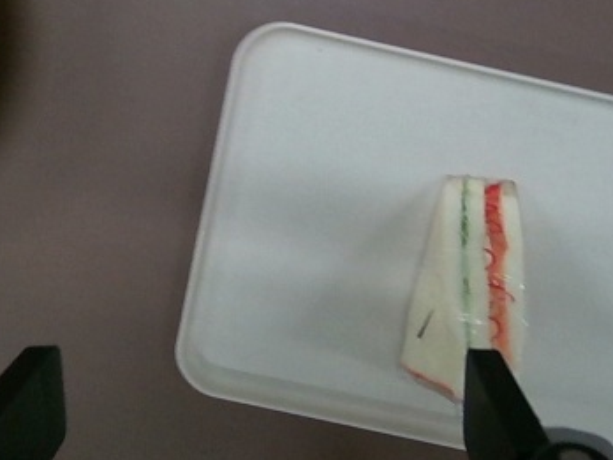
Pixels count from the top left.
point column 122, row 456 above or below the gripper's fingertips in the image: Below.
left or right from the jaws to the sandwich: Right.
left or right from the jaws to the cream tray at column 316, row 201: Right.
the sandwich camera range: 17.4 inches.
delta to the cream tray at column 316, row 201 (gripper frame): 0.4 inches to the right, 1.6 inches down, 11.8 inches forward.
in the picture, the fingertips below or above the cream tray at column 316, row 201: Below.
